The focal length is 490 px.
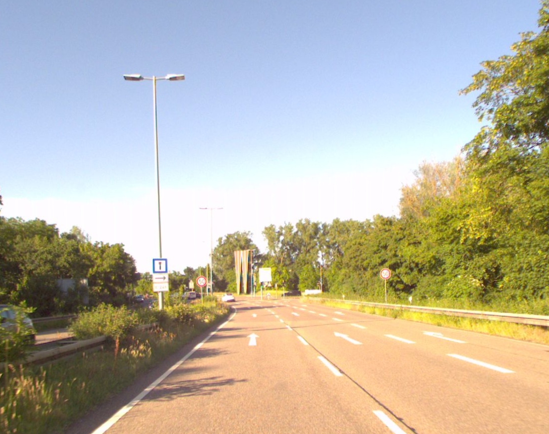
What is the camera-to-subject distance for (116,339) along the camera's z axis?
34.3 ft

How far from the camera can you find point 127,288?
242 feet

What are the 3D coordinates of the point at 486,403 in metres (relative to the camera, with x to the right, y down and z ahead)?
(2.92, 2.55, 6.60)

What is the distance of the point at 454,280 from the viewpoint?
99.1 feet

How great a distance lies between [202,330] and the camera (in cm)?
2056

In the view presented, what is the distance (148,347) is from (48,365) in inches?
176

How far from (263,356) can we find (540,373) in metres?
6.00

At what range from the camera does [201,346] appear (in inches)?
569

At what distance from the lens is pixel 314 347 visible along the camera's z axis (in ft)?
46.3

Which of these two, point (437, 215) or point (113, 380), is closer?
point (113, 380)

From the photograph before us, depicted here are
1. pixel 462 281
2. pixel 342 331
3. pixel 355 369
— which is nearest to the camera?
pixel 355 369

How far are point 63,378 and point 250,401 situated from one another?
2789 millimetres

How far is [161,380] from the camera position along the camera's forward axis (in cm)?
863

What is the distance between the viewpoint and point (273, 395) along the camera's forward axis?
721 cm

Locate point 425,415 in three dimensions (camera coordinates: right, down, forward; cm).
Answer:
(190, 248, 597)

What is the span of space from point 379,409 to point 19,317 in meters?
5.18

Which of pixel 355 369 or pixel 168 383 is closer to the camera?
pixel 168 383

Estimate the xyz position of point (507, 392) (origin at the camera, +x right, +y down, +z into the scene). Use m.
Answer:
(3.57, 2.67, 7.39)

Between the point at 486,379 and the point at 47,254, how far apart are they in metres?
73.5

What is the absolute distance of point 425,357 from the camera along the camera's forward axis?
11562 millimetres

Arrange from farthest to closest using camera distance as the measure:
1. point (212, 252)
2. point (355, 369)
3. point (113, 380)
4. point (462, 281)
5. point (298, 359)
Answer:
point (212, 252) → point (462, 281) → point (298, 359) → point (355, 369) → point (113, 380)

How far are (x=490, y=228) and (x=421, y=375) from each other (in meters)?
24.7

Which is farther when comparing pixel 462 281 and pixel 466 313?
pixel 462 281
